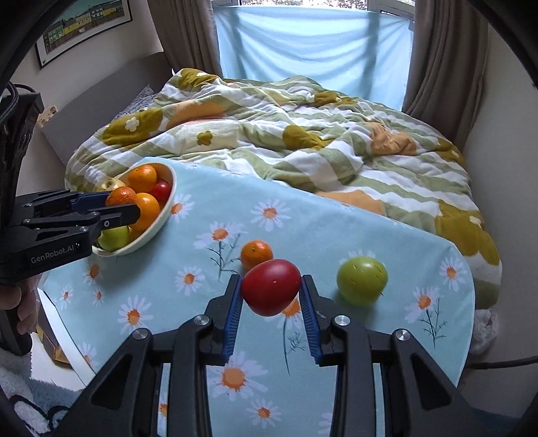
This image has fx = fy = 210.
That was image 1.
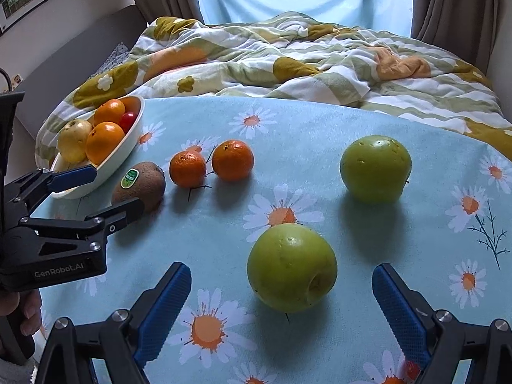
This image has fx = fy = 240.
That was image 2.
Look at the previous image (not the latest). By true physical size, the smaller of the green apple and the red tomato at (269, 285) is the red tomato.
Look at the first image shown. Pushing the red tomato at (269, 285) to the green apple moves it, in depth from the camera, farther
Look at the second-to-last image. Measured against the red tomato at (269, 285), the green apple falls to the right in the image.
